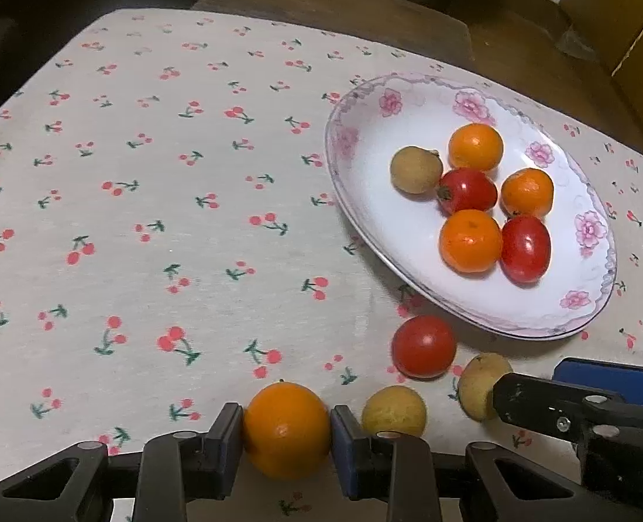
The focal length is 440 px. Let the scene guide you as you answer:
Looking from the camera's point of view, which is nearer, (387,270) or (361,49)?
(387,270)

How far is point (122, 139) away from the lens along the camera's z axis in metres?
0.23

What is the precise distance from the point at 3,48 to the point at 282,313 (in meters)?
0.31

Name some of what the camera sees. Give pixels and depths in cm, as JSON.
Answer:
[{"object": "round orange", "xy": [287, 431], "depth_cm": 13.4}, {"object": "cherry-print white tablecloth", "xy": [114, 247], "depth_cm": 19.3}, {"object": "flowered plate", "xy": [583, 225], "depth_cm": 24.7}]

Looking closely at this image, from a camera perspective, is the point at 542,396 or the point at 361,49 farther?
the point at 361,49

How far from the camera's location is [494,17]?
111.9 centimetres

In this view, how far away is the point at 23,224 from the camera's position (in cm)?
18.6

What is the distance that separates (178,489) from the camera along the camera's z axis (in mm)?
73

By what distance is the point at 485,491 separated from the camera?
0.07 m

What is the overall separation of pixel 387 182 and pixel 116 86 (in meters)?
0.19

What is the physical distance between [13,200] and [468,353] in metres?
0.25

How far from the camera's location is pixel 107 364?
0.540 feet

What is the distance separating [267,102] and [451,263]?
0.16 meters

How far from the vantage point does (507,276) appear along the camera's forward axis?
22.9cm

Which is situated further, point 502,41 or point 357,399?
point 502,41

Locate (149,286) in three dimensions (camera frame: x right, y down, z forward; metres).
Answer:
(-0.078, 0.011, 0.187)

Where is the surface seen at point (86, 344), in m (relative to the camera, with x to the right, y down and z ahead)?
(-0.101, 0.034, 0.166)

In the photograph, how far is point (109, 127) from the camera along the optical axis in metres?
0.23
